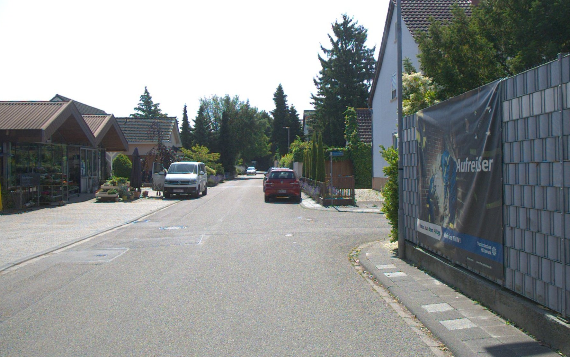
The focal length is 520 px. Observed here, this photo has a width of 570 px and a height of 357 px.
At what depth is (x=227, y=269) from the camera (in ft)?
26.6

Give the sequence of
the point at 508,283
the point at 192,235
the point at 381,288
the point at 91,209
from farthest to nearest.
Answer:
1. the point at 91,209
2. the point at 192,235
3. the point at 381,288
4. the point at 508,283

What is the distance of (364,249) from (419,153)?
7.78 feet

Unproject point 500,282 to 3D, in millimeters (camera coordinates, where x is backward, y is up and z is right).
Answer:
(-5579, -1073, 2328)

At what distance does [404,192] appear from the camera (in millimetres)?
8778

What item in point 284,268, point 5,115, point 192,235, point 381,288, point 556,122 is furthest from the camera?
point 5,115

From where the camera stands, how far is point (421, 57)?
10.9m

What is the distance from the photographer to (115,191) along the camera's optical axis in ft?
87.7

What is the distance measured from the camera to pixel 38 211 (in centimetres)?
2096

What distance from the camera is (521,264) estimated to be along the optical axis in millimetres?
5007

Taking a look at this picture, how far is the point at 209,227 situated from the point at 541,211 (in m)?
10.5

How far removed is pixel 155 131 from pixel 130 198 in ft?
54.4

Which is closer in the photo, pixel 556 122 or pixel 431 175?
pixel 556 122

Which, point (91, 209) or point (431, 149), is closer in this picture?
point (431, 149)

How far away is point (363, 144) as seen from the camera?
118 ft

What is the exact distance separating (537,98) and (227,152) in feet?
219

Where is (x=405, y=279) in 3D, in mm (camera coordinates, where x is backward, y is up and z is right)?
(-7050, -1312, 1647)

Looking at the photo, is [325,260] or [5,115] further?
[5,115]

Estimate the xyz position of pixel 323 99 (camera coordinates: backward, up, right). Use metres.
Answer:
(-60.55, 8.73, 4.49)

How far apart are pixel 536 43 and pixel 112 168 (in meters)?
33.5

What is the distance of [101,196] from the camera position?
86.7 feet

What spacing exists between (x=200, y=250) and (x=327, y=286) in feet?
12.4

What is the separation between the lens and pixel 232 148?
71271 mm
